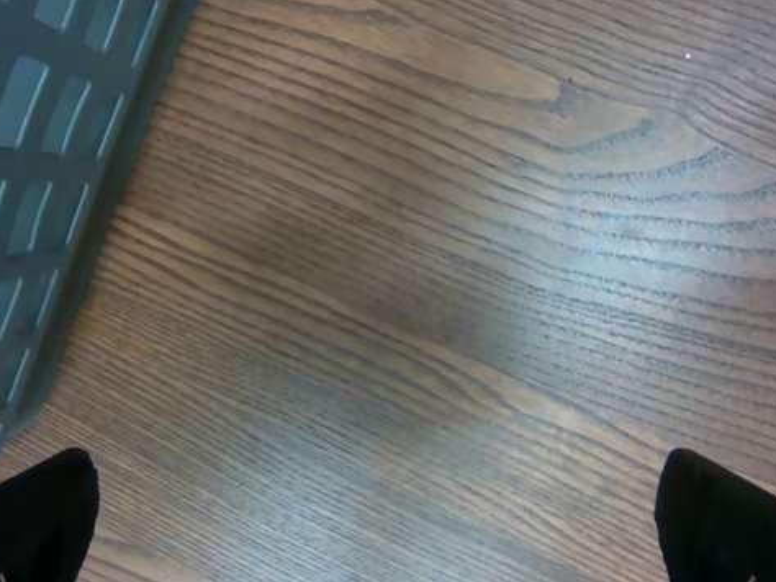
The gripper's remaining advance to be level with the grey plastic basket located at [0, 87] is 8 cm.
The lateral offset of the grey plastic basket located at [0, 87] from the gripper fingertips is 10 cm left.
